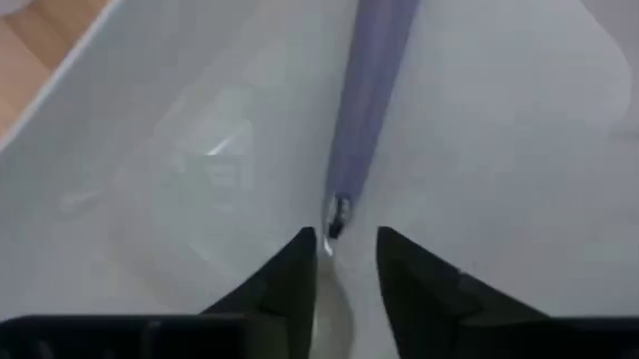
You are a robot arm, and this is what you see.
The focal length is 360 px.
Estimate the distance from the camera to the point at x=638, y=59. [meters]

0.12 meters.

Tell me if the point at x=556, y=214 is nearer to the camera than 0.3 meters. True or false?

True.

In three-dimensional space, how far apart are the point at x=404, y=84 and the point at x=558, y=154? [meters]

0.06 meters.

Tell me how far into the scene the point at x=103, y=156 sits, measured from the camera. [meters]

0.13 meters.

